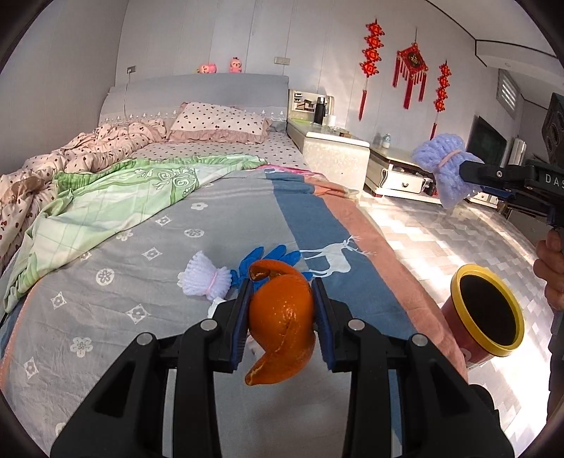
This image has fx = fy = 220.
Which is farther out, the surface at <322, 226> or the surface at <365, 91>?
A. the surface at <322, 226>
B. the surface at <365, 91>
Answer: B. the surface at <365, 91>
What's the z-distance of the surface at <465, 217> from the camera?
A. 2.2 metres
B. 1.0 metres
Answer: A. 2.2 metres
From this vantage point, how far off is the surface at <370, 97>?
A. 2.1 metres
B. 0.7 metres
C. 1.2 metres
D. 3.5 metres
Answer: A. 2.1 metres
